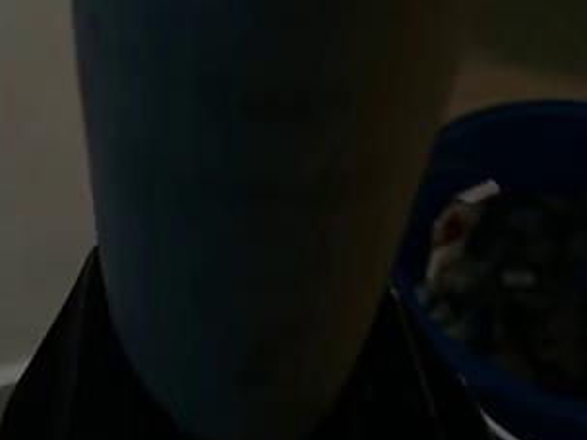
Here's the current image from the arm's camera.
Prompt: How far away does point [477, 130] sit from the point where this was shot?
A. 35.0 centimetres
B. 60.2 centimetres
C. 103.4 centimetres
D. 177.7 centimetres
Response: B.

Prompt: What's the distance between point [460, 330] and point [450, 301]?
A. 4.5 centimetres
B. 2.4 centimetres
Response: B.

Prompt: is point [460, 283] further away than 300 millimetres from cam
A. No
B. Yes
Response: B.

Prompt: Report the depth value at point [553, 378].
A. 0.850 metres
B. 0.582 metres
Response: B.

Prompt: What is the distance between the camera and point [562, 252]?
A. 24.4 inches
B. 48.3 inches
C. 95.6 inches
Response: A.

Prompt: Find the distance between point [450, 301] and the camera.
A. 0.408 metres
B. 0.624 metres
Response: B.

